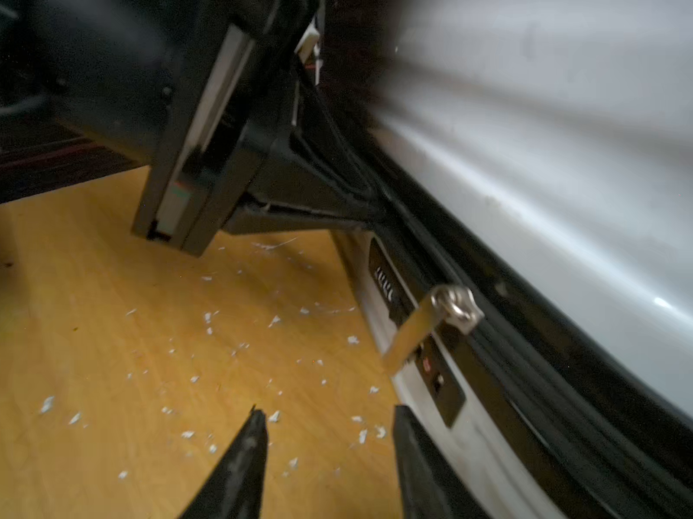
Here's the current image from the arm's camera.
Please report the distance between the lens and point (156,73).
0.076 meters

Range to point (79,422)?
0.175 meters

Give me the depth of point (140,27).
0.071 meters

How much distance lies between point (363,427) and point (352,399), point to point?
0.018 meters

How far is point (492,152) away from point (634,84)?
0.032 meters

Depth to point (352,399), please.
0.203 meters

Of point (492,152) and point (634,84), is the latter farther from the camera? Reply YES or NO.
NO

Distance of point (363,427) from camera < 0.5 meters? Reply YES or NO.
YES

